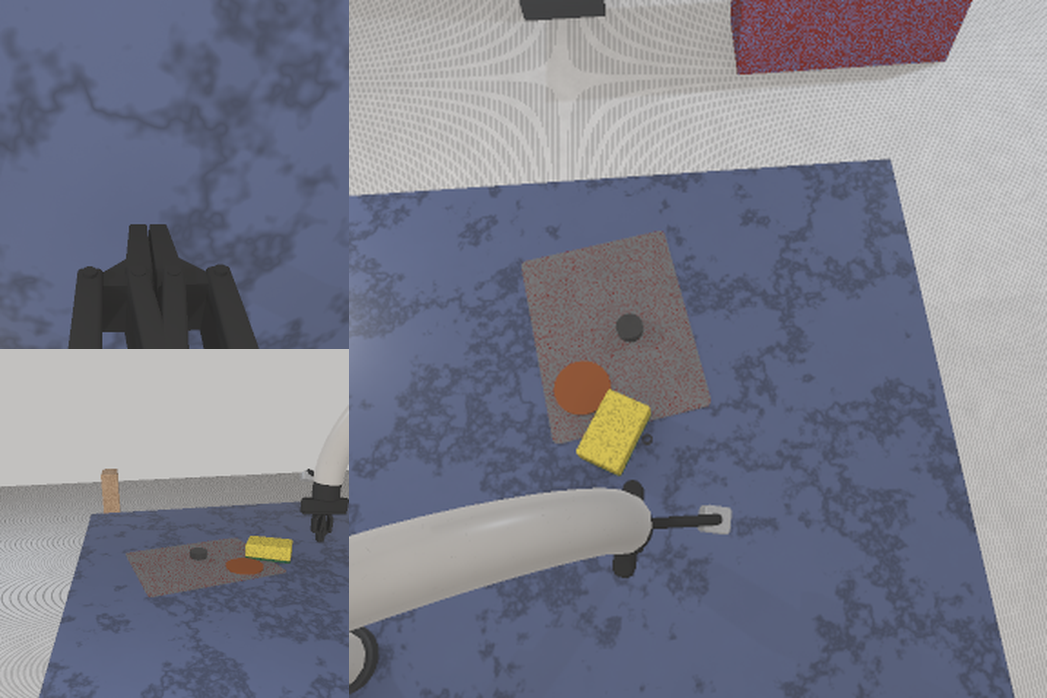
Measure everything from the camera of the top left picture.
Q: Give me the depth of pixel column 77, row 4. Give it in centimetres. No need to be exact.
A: 15 centimetres
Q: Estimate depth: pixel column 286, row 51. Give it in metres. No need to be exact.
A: 0.17 metres
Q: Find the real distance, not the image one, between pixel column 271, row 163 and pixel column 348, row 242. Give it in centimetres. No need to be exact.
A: 6 centimetres
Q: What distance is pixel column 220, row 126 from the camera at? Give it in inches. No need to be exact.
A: 7 inches
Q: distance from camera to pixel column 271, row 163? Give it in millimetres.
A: 190 millimetres
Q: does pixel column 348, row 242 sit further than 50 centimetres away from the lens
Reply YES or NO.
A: NO
